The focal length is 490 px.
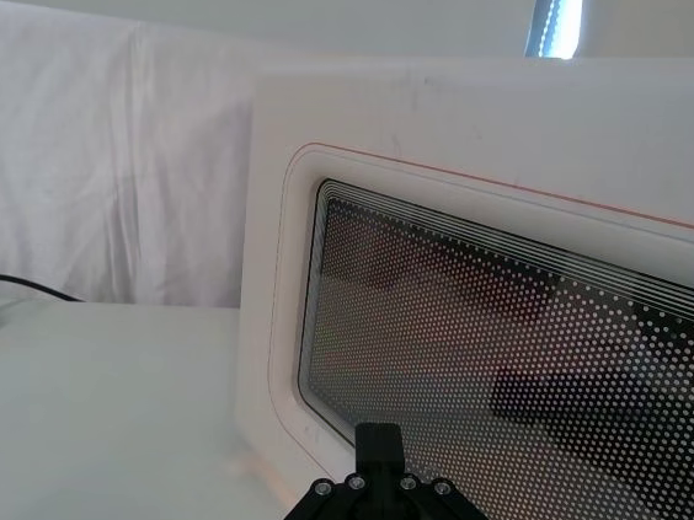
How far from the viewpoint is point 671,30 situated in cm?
86.6

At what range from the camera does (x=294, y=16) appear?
0.777m

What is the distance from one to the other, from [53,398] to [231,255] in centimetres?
28.1

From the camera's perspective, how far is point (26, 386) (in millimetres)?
378

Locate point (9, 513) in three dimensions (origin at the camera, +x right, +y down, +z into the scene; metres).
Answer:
(-0.187, 0.140, 0.267)

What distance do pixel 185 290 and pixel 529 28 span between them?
28.50 inches

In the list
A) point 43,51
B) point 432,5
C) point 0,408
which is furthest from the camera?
point 432,5

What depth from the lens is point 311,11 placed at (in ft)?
2.558

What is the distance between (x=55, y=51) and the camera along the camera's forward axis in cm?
52.1

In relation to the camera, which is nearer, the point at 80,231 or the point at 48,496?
the point at 48,496

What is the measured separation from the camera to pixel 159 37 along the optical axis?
0.537m

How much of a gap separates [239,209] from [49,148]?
218mm

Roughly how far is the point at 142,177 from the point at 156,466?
36.4 cm

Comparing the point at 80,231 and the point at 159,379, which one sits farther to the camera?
the point at 80,231

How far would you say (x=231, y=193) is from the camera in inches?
23.31

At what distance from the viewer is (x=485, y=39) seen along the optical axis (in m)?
0.840

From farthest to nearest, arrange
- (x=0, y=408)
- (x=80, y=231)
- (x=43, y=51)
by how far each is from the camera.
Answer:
(x=80, y=231) → (x=43, y=51) → (x=0, y=408)

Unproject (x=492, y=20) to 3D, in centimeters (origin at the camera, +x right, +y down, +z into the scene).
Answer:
(25.0, -41.2, 83.2)

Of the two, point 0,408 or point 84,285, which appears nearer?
point 0,408

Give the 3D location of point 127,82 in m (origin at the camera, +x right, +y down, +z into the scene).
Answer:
(-0.244, -0.197, 0.541)

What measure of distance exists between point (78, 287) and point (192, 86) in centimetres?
28.0

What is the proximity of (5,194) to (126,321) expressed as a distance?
0.705 feet

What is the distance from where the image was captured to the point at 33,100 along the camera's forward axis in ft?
1.733
